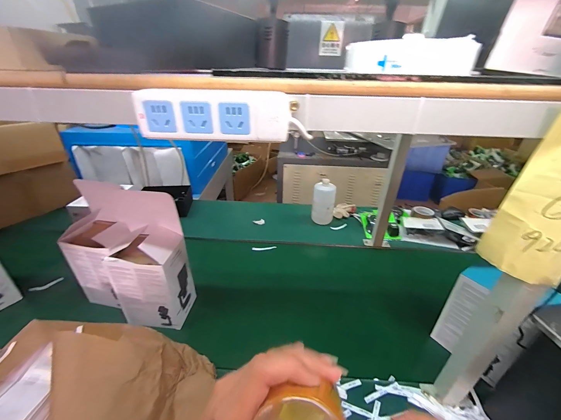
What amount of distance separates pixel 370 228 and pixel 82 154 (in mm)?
1724

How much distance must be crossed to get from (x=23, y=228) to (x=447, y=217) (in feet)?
6.112

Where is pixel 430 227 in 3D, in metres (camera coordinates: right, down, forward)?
(0.645, 0.076, 1.091)

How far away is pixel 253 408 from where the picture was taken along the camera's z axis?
168 mm

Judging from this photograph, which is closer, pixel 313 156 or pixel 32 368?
pixel 32 368

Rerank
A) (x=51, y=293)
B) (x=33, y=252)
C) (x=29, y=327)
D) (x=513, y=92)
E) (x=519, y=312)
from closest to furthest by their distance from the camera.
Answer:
(x=513, y=92) < (x=519, y=312) < (x=29, y=327) < (x=51, y=293) < (x=33, y=252)

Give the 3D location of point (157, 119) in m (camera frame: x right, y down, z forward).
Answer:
(-0.140, -0.104, 0.289)

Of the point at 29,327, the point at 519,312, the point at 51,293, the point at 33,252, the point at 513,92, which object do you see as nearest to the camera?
the point at 513,92

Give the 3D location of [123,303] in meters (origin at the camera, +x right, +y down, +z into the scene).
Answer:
(-0.416, 0.250, 0.675)

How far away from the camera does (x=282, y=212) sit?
1.200 m

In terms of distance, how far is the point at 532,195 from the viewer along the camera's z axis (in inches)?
12.43

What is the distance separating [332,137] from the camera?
6.922 ft

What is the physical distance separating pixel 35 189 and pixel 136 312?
1.055 m

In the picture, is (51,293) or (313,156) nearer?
(51,293)

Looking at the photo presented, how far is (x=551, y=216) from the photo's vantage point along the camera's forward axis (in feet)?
1.033

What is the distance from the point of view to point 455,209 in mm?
1215

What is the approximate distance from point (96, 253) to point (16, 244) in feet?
2.062

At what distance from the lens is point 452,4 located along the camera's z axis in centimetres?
39.4

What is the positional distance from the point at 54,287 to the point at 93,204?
0.354 m

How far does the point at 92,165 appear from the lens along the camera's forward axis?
1.552m

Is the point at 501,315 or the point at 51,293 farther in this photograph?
the point at 51,293

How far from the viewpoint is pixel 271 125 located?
0.281 meters

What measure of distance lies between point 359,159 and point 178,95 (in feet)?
6.699
